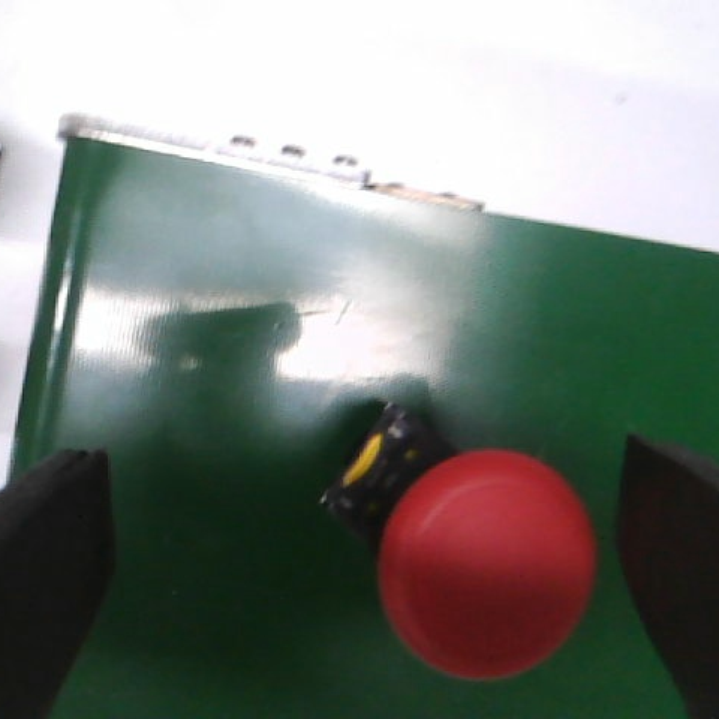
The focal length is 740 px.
[request] Find the gripper displacement, left-right and up-down in the camera view, that aligns it with the red button seen at (489,554). Use inches. Digits only. Count right and up as positive.
[reply] [+0.9, -0.5]
[request] Tell me the along-axis distance from the gripper's tips to the red button seen at (489,554). Use inches. Digits only.
[reply] 0.5
